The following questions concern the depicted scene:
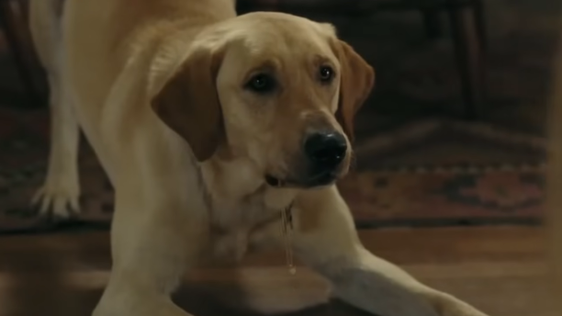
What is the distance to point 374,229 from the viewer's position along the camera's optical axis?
4024 mm

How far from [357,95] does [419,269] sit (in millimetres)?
707

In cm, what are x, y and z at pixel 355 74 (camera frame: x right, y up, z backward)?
(11, 13, -307)

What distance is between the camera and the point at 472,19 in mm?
5016

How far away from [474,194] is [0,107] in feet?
4.77

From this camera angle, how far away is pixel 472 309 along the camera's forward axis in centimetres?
307

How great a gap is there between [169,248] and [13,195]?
1309mm

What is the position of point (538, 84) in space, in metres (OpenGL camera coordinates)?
(0.71, 0.20, -5.55)

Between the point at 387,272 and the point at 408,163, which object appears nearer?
the point at 387,272

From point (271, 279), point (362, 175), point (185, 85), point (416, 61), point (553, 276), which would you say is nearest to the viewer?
point (553, 276)

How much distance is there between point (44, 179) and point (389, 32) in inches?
80.9

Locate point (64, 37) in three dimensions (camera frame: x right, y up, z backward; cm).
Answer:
(-43, 24, -401)

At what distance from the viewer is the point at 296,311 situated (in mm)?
3450

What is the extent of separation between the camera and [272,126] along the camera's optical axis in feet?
9.05

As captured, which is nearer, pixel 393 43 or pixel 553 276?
pixel 553 276

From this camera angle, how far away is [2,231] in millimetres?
4003

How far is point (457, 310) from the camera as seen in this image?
3.06 meters

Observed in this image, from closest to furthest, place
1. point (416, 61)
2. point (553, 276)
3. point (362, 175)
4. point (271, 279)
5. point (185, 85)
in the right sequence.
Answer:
point (553, 276), point (185, 85), point (271, 279), point (362, 175), point (416, 61)

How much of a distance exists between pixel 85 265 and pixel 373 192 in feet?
2.64

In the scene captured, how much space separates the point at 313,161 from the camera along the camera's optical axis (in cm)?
272

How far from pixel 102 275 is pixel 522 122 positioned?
1.66 m

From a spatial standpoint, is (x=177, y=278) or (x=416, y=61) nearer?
(x=177, y=278)

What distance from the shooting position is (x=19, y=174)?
448 cm
